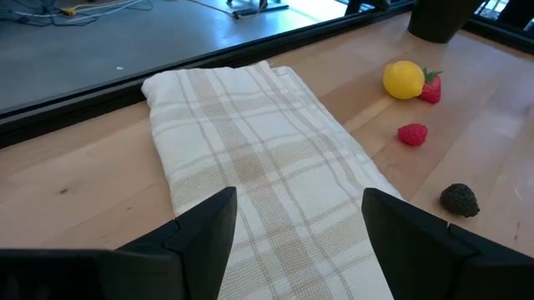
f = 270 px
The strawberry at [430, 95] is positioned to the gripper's right.
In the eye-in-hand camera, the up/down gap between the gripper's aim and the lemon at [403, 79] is 0.027 metres up.
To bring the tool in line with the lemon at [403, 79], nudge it right.
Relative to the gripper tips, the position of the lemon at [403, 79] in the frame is higher.
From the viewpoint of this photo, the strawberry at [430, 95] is 0.339 metres away.
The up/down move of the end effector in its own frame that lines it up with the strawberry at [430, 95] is 0.007 metres up.
